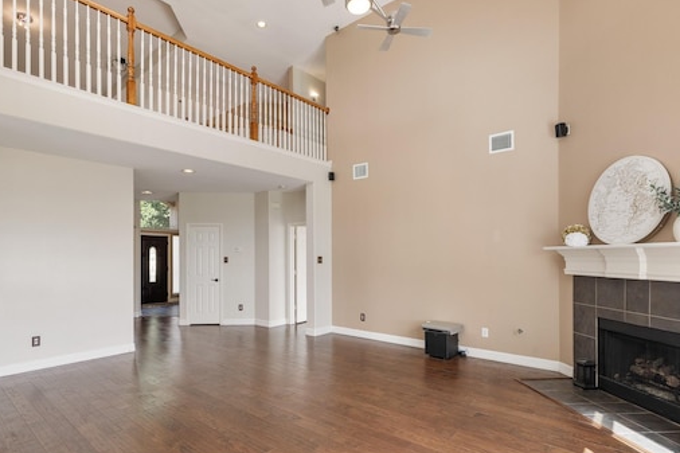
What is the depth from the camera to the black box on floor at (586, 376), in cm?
386.1
